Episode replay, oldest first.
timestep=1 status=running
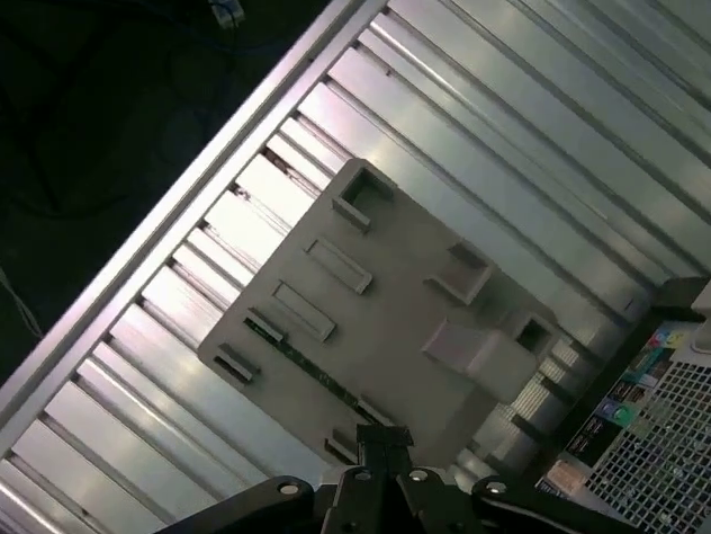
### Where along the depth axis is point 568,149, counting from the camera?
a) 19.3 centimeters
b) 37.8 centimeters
b)

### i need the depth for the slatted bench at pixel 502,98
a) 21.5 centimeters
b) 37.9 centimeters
b)

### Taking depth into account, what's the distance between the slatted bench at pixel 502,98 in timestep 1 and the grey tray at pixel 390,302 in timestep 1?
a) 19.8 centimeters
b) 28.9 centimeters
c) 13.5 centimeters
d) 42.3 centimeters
a)

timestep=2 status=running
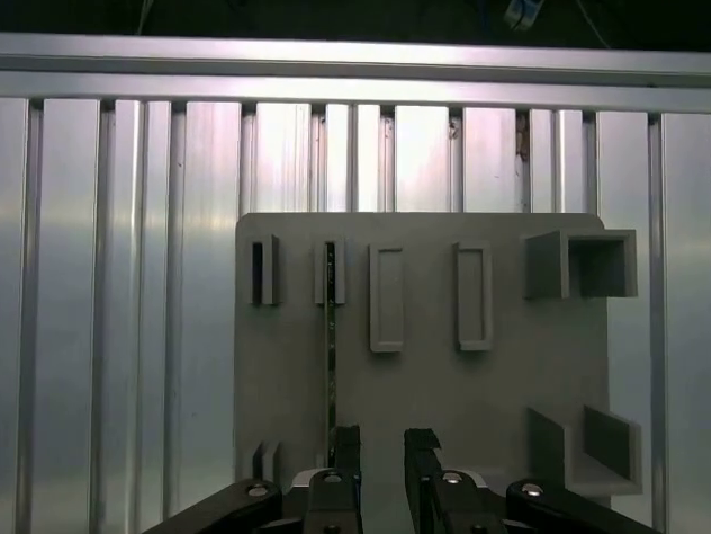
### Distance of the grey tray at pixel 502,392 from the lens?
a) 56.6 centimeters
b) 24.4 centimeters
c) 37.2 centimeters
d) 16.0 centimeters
b)

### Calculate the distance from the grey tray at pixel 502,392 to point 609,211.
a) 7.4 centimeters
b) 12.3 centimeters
b)

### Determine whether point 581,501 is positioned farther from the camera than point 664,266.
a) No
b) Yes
a)

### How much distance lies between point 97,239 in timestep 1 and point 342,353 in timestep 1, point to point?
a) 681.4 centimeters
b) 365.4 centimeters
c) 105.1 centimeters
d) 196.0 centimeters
c)

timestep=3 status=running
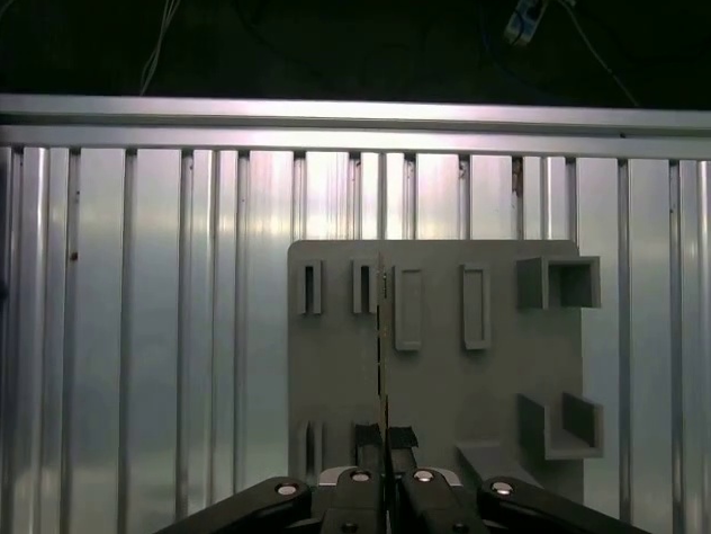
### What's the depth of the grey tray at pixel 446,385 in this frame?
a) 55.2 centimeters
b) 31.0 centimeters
b)

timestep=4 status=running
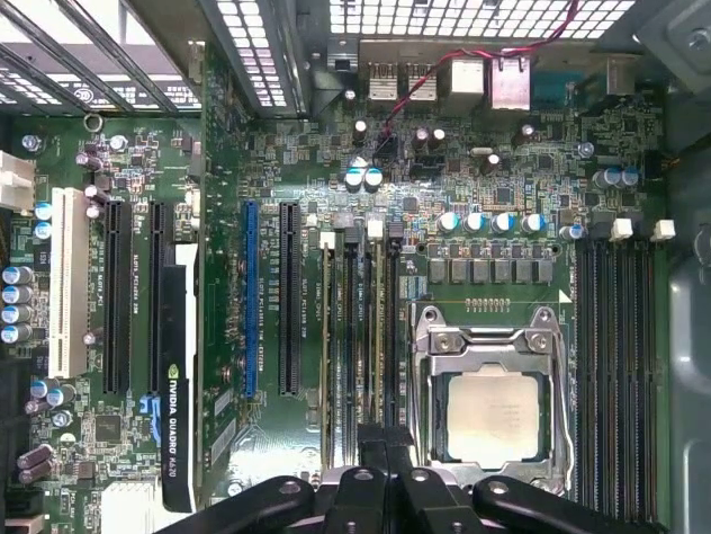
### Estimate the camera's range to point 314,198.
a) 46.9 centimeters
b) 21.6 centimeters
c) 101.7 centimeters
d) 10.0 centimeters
b)

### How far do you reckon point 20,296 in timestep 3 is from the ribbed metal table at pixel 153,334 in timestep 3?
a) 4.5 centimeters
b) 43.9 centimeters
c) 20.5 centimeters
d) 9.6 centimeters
d)

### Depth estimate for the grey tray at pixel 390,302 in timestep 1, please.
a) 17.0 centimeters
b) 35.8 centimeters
b)

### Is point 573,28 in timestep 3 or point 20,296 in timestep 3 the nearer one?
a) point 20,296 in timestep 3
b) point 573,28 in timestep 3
a)

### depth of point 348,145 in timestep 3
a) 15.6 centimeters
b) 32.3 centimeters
b)

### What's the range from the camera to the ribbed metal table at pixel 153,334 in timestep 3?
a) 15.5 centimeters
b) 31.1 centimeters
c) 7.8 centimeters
b)

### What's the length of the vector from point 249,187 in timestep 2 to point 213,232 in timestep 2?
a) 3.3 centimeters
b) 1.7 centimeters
a)

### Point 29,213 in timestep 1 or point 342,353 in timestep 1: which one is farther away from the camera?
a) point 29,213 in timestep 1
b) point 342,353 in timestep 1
a)

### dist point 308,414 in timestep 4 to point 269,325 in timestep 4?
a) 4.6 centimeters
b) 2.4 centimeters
a)

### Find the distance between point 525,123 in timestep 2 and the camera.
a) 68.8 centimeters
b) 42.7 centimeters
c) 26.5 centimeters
c)

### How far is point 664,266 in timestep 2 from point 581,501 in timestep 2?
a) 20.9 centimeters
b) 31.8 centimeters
a)

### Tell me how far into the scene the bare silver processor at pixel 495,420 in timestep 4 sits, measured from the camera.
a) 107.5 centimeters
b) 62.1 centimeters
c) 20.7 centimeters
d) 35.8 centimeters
c)

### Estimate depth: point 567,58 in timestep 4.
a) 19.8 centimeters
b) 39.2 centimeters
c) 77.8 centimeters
a)

